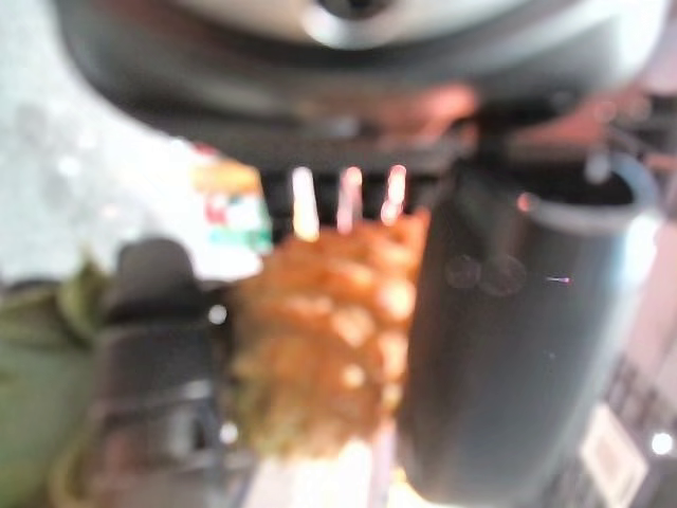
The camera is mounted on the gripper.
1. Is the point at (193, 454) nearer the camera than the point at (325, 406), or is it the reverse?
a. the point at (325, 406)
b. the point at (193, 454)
b
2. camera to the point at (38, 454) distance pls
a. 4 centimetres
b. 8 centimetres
b
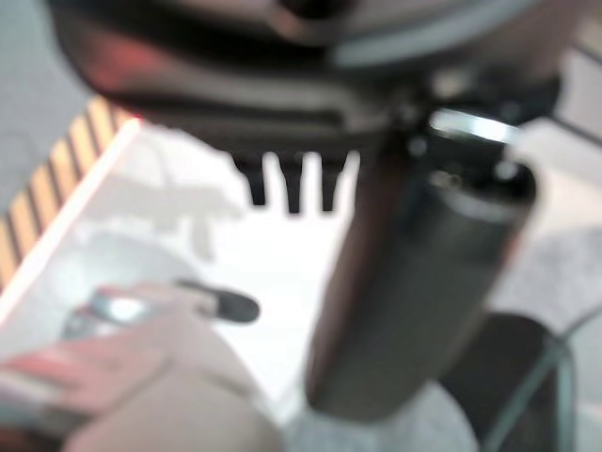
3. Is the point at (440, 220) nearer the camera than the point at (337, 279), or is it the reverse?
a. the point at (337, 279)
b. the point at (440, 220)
b
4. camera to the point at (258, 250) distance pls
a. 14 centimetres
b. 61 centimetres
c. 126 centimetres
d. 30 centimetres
b
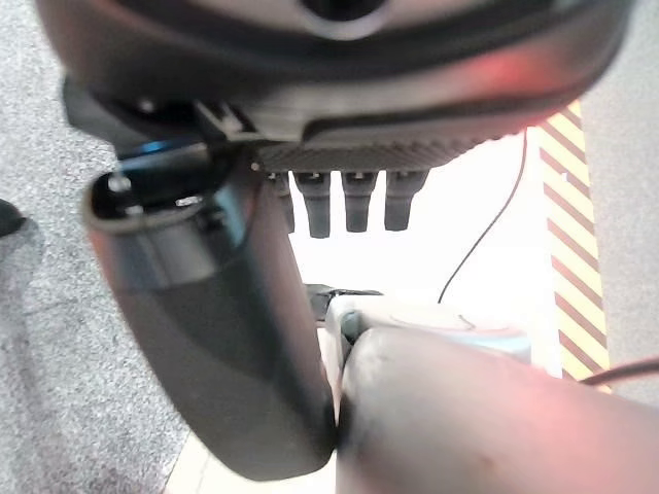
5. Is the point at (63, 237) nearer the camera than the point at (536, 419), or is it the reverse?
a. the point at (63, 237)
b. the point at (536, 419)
b
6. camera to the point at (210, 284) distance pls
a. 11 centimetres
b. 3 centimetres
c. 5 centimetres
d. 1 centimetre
c
